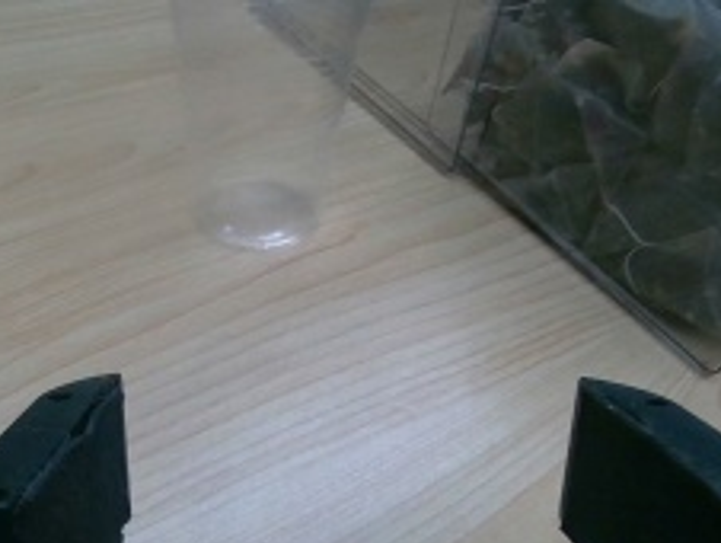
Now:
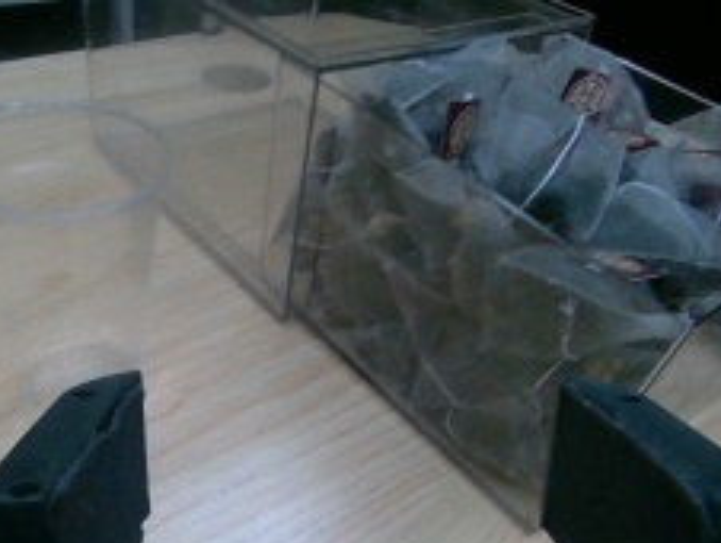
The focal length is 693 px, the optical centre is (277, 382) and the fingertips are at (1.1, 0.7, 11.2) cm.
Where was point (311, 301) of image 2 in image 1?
[479, 153]
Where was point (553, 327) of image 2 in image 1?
out of view
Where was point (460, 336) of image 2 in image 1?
[656, 172]
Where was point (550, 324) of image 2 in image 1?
out of view
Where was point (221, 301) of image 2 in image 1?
[386, 152]
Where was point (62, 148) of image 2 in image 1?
out of view
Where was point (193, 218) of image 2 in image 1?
[355, 79]
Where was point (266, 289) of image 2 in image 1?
[431, 142]
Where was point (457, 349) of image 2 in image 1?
[650, 185]
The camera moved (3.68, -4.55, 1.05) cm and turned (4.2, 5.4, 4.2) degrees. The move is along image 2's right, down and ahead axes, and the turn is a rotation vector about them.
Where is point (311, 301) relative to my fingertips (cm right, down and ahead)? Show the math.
In image 1: (479, 153)
Lens distortion: small
Corrected for the turn = (479, 153) rotated by (-4.2, -5.4, -4.2) degrees = (392, 201)
Disparity in y = 201 - 301 = -100 px
Pixels from centre = 201 - 382 = -181 px
Depth = (focal length * move down - pixels from centre * move ahead) / disparity = (693 * (-4.55) - (-181) * 1.05) / (-100) = (-3153.15 - (-190.05)) / (-100) = -2963.1 / (-100) = 29.6 cm
Right of the camera = (x - centre x) * depth / focal length = (311 - 277) * 29.6 / 693 = 1.5 cm
Down from the camera = (y - centre y) * depth / focal length = (301 - 382) * 29.6 / 693 = -3.5 cm
From the fingertips = (right, down, depth) - fingertips = (1.5, -3.5, 29.6) - (1.1, 0.7, 11.2) = (0.4, -4.2, 18.4) cm
Between the fingers? no
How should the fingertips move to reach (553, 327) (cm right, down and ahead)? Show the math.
In image 1: out of view, so can't triangulate
Depth ~ 19.6 cm
Right of the camera = (x - centre x) * depth / focal length = (553 - 277) * 19.6 / 693 = 7.8 cm
Down from the camera = (y - centre y) * depth / focal length = (327 - 382) * 19.6 / 693 = -1.6 cm
From the fingertips = (right, down, depth) - fingertips = (7.8, -1.6, 19.6) - (1.1, 0.7, 11.2) = (6.7, -2.3, 8.4) cm
Between the fingers? no
